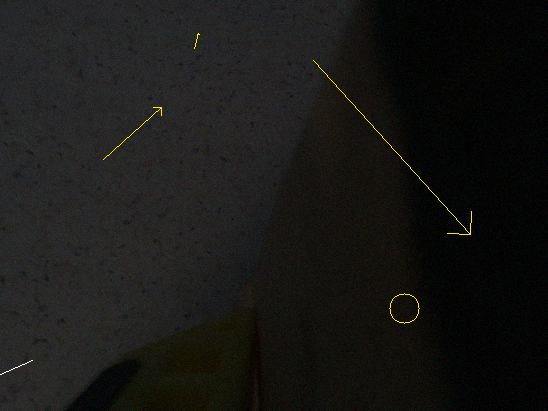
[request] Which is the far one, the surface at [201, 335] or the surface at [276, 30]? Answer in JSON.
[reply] {"estimate": "surface at [276, 30]"}
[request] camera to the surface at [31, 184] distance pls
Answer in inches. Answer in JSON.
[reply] {"estimate_in": 6.0}
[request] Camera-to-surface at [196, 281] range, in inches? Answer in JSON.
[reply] {"estimate_in": 6.2}
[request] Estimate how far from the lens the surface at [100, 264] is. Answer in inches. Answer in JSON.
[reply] {"estimate_in": 5.9}
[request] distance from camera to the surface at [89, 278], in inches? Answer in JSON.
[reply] {"estimate_in": 5.8}
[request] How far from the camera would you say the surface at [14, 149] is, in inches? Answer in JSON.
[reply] {"estimate_in": 6.0}
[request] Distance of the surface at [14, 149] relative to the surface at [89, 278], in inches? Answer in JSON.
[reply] {"estimate_in": 2.8}
